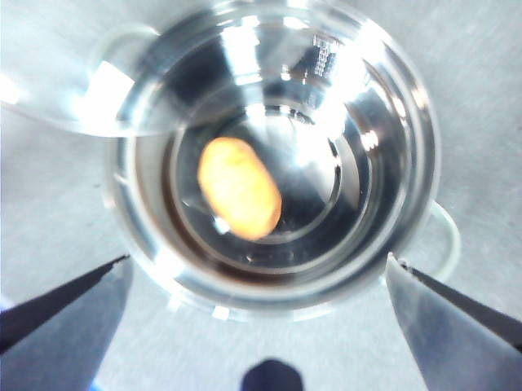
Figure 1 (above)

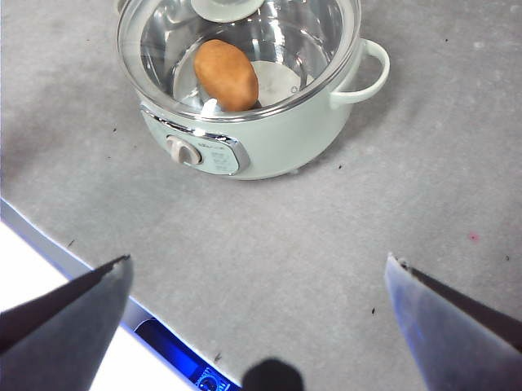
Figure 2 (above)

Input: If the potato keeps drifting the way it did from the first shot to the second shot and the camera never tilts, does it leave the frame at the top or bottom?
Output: Top.
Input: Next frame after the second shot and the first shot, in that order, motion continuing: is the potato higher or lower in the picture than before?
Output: Lower.
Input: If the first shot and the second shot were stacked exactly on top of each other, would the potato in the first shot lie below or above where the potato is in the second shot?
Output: Below.
